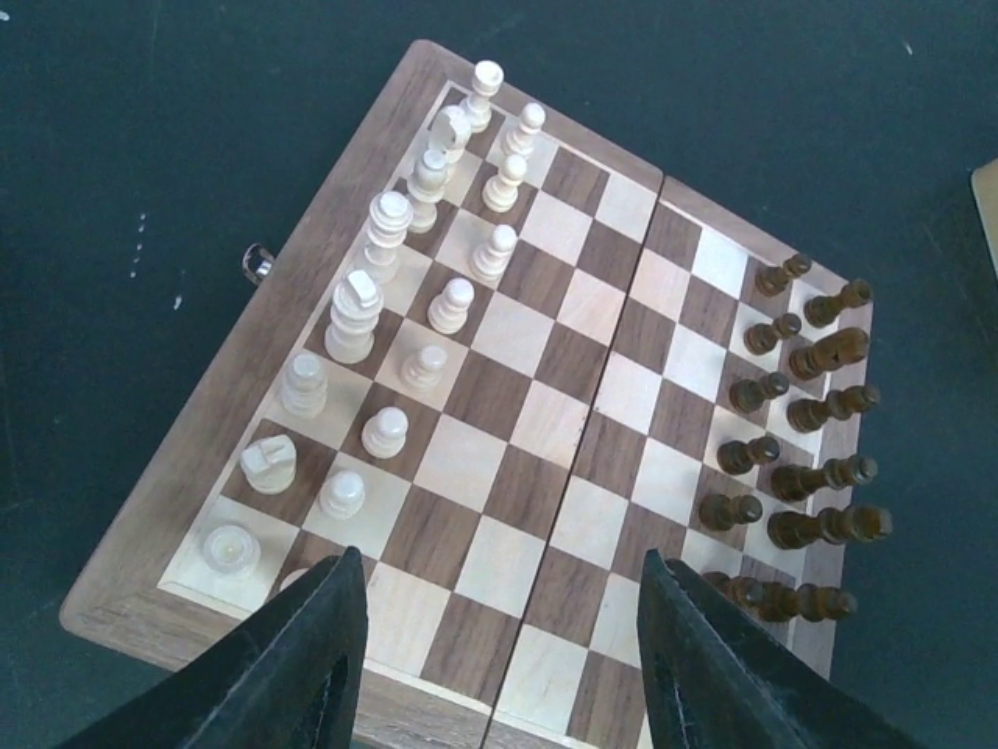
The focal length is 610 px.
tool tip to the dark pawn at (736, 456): 20.3 cm
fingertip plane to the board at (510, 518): 12.0 cm
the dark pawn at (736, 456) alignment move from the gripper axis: 10.1 cm to the right, 7.7 cm down
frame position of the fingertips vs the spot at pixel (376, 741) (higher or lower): higher
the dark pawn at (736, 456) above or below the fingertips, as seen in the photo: above
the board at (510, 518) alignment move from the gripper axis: 0.1 cm to the right, 8.1 cm down
